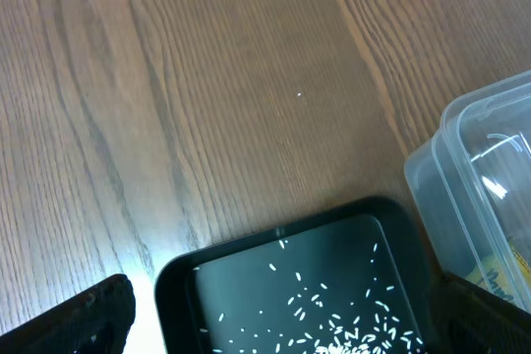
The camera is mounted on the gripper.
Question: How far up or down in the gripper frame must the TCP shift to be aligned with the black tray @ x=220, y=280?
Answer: Down: 4.5 in.

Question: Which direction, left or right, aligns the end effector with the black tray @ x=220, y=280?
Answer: Left.

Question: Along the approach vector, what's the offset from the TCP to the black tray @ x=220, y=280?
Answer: 4.9 in.

